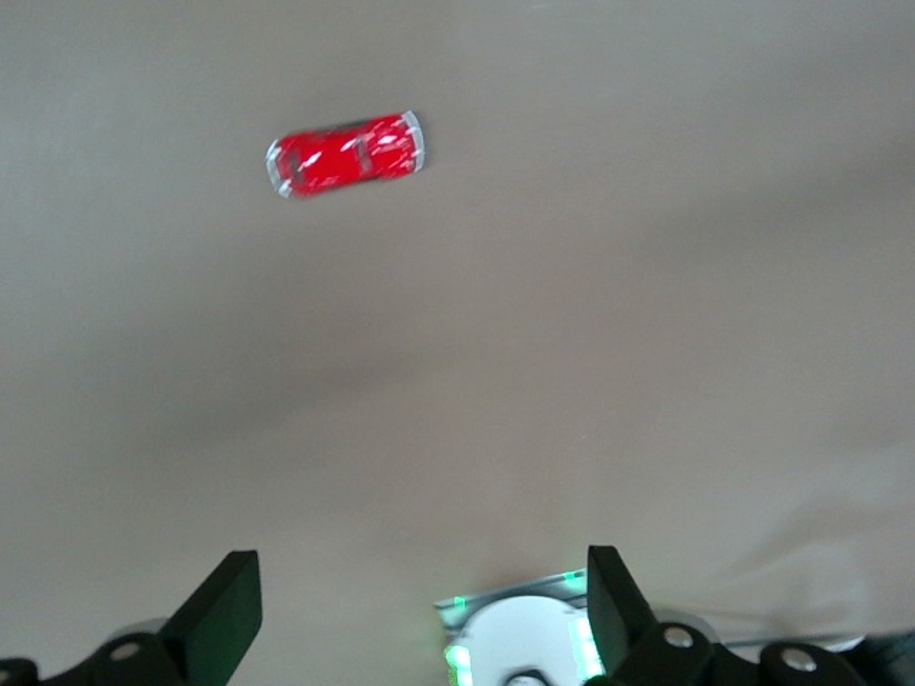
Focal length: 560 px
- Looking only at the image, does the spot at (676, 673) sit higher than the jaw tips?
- No.
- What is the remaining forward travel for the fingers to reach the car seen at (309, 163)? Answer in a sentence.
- Projected onto the approach axis, the distance from the fingertips to the car seen at (309, 163) comes to 268 millimeters.
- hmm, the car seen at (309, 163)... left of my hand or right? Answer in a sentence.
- With the gripper as reference, the car seen at (309, 163) sits to the left.
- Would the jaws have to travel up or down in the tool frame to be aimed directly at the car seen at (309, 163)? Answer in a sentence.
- For pointing at the car seen at (309, 163), the required vertical shift in the end effector's frame is up.
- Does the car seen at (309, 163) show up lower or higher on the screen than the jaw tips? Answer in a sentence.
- In the image, the car seen at (309, 163) appears higher than the jaw tips.
